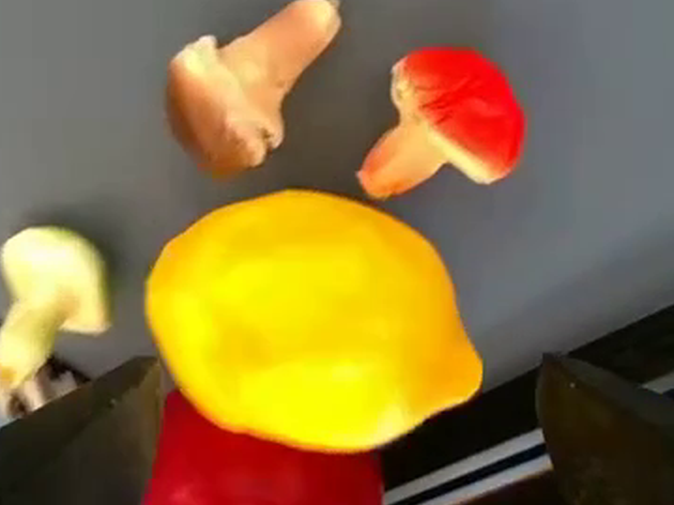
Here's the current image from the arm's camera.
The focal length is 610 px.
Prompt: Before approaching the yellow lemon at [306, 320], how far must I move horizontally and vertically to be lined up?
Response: Left by 0.010 m and up by 0.008 m

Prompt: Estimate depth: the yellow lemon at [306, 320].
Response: Approximately 0.113 m

